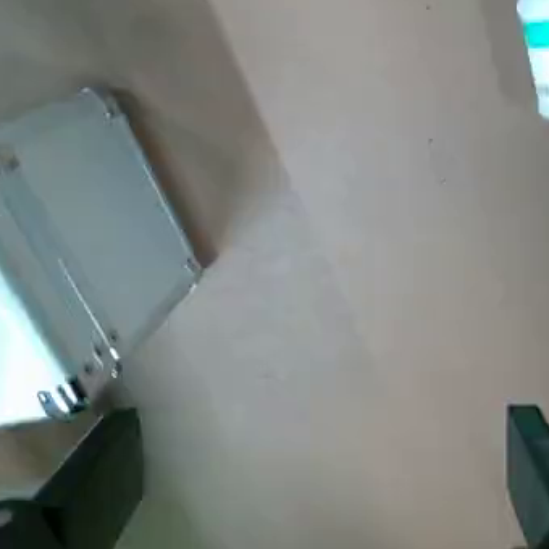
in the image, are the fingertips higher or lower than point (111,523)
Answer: higher
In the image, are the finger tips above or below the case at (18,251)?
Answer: below
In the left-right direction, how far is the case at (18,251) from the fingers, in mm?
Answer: left 173 mm
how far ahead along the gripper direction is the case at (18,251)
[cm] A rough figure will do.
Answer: 17 cm
